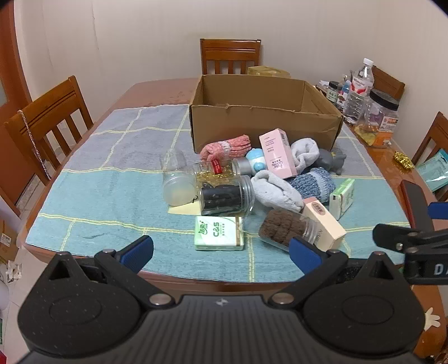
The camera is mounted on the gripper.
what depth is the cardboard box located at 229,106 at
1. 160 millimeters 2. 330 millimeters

2. 330 millimeters

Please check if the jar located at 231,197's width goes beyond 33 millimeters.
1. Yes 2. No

1. Yes

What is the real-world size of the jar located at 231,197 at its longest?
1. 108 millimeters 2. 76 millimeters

2. 76 millimeters

